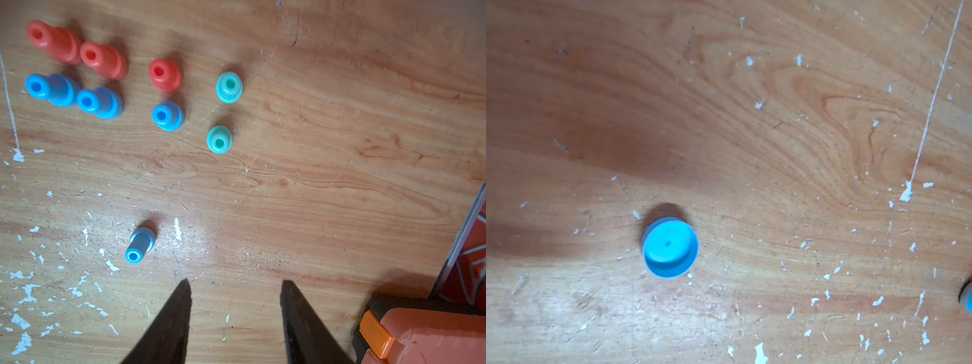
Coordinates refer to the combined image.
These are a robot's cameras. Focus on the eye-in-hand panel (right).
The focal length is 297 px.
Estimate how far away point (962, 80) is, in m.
0.187
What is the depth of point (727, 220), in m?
0.151
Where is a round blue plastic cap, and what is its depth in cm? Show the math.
Location: (670, 248)
Edges: (670, 217), (670, 278)
Size in the image = 278 - 217 = 61 px
True size ~ 2.8 cm
Distance = focal length * true size / size in the image = 297 * 2.8 / 61 = 13.6 cm
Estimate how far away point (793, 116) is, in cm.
14.8
